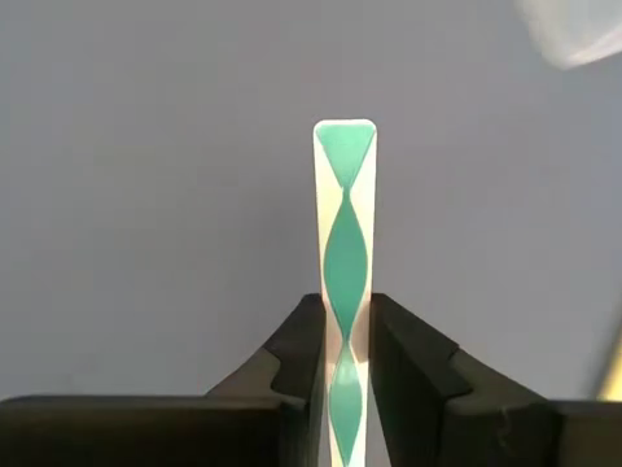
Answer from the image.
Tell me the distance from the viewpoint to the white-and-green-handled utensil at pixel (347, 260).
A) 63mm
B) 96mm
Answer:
B
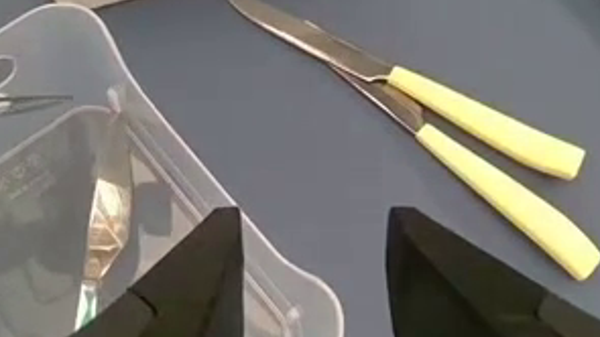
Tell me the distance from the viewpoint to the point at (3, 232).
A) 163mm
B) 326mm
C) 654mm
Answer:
B
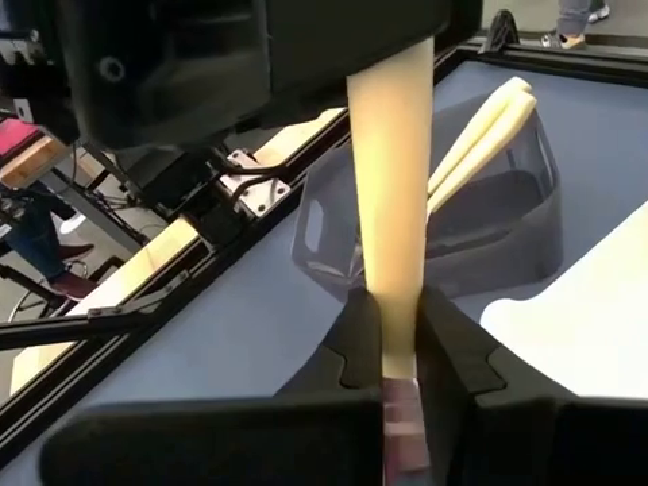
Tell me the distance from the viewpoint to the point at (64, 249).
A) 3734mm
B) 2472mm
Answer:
B
